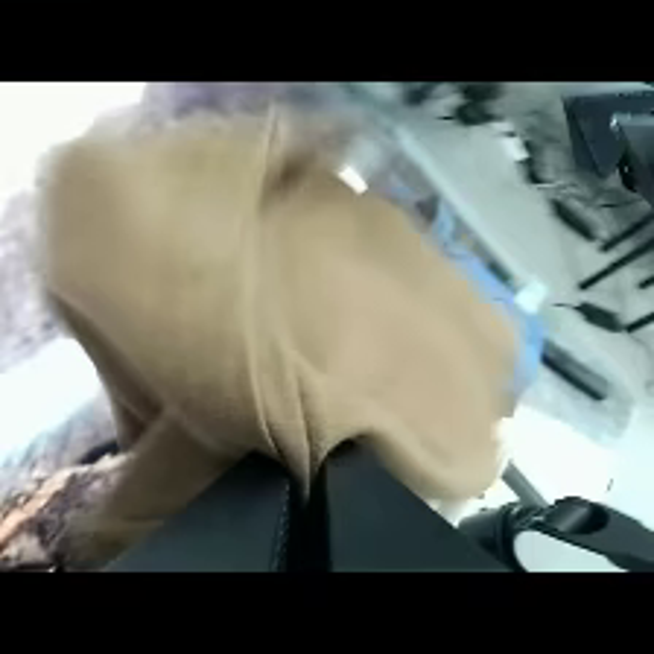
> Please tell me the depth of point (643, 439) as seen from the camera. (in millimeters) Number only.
1139
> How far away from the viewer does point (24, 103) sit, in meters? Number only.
0.729
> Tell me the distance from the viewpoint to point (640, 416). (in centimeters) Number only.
116.4
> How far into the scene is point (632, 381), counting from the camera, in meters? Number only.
1.200
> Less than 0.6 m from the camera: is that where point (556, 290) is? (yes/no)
no
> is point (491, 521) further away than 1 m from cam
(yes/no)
no
